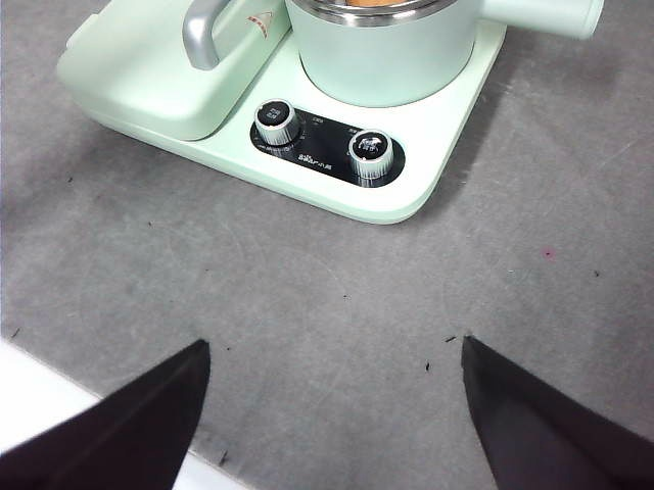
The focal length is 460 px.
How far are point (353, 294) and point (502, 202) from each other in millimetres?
150

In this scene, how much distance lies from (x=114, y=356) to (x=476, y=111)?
1.265 ft

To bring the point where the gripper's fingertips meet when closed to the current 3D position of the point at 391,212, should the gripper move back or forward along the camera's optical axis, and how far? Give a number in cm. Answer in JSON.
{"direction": "forward", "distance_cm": 22.4}

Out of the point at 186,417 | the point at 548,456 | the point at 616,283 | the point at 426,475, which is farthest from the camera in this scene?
the point at 616,283

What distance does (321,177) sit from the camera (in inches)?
14.24

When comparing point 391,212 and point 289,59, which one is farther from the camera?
point 289,59

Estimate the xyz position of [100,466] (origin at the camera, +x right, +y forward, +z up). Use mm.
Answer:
(-38, 75, -36)

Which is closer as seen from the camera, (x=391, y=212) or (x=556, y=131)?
(x=391, y=212)

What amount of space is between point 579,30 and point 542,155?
0.112 m

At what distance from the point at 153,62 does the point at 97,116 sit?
0.087 meters

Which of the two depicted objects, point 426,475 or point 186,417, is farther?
point 426,475

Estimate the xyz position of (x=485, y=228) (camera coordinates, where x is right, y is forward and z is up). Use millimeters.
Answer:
(125, 384, 13)

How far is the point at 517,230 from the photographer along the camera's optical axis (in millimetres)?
380

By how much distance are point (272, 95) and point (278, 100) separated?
34mm

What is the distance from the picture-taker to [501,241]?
37.7 cm

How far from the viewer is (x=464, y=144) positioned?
1.388ft

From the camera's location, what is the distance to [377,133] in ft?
1.147

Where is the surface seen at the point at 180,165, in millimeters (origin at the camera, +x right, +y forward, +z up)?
(-153, 455, 77)

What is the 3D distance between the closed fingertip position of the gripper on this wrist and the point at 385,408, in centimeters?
22.9

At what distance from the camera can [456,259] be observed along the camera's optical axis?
1.231 feet

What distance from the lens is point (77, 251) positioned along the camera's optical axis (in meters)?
0.426

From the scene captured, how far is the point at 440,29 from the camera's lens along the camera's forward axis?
0.328 meters

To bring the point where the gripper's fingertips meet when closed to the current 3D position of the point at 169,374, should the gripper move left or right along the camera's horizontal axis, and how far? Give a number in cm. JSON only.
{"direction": "left", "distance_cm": 3.7}

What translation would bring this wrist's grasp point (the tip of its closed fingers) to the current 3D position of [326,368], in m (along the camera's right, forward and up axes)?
(-0.008, 0.227, -0.065)

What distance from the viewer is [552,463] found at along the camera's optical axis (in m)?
0.080

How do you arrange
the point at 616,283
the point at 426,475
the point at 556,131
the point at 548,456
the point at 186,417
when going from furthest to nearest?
the point at 556,131, the point at 616,283, the point at 426,475, the point at 186,417, the point at 548,456
